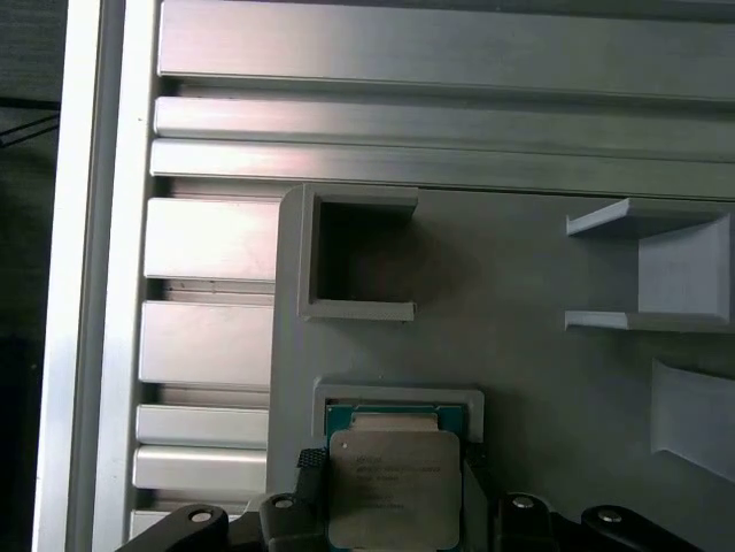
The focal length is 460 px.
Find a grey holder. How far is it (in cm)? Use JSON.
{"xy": [682, 240], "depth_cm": 14.6}
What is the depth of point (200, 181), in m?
0.18
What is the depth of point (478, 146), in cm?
17.7
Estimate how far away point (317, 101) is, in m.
0.18
